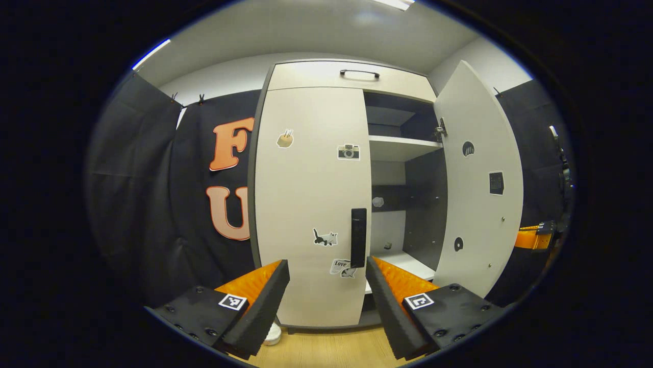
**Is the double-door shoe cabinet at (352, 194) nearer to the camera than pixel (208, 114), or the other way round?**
double-door shoe cabinet at (352, 194)

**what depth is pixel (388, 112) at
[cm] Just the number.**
52.1

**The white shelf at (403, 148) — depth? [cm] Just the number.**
45.0

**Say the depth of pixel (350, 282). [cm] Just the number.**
33.6

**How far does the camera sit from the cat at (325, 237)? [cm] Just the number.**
33.6

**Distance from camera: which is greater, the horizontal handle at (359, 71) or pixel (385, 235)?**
pixel (385, 235)

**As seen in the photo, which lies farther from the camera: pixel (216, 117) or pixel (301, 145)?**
pixel (216, 117)

